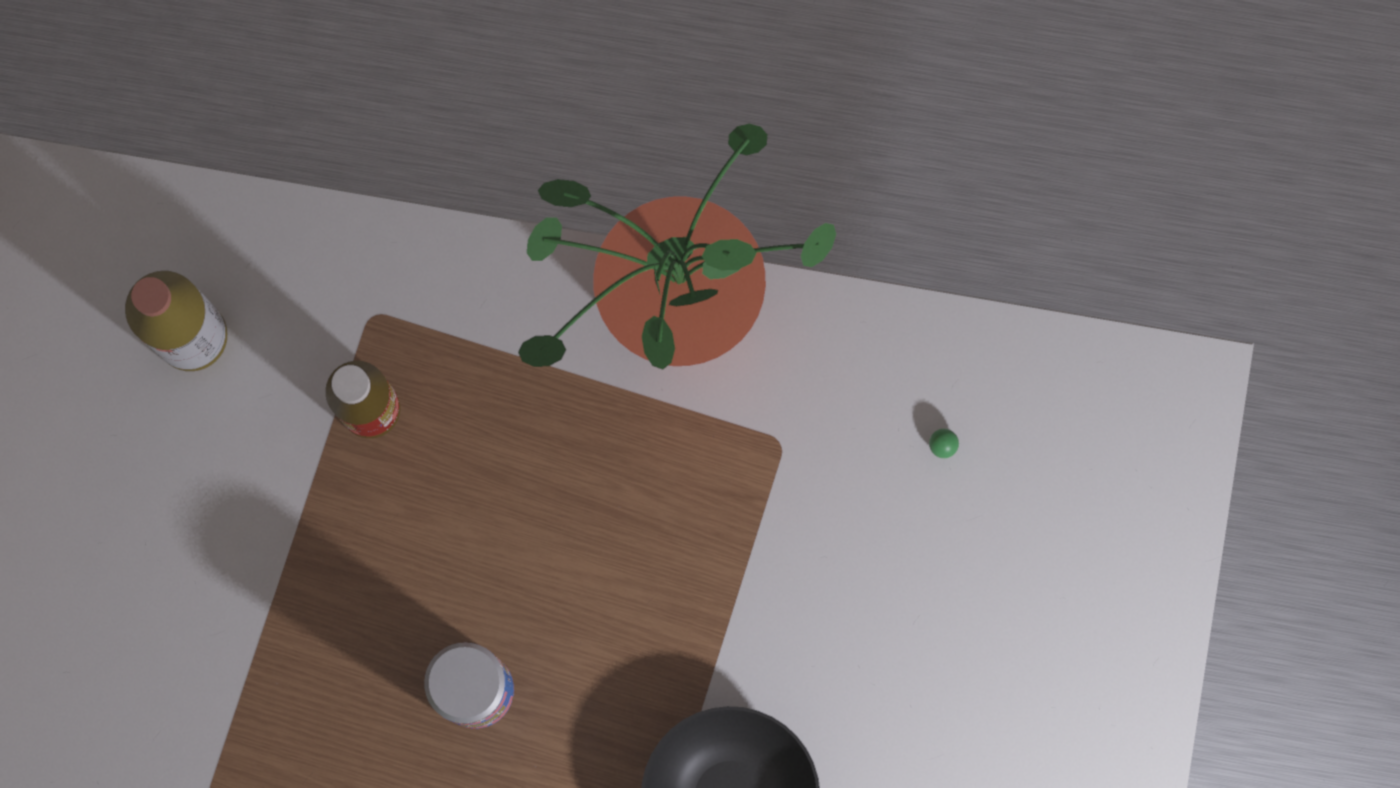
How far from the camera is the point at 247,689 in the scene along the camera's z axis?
9.027ft

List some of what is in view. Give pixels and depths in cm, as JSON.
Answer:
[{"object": "can", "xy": [469, 685], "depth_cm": 262.9}, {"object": "ball", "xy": [944, 443], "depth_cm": 275.1}]

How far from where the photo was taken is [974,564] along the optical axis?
276.2 centimetres

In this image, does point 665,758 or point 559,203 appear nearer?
point 559,203

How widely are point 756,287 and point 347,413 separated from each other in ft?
1.169

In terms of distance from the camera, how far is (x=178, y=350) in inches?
105.57

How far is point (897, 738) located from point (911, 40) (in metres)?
1.104

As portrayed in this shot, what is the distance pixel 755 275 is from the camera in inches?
105.04

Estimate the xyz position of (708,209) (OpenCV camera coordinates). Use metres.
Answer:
(0.007, -0.154, 2.676)

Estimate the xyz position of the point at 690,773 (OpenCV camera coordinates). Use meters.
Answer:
(-0.008, 0.324, 2.733)

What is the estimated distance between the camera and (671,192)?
140.83 inches

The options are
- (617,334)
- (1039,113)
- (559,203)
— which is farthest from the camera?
(1039,113)

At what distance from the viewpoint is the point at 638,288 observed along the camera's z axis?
2.667 metres

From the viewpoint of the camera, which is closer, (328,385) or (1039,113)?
(328,385)

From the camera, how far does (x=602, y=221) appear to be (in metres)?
3.573

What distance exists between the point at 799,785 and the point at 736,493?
10.15 inches

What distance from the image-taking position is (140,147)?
3.589 m

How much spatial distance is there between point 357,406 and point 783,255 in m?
0.998
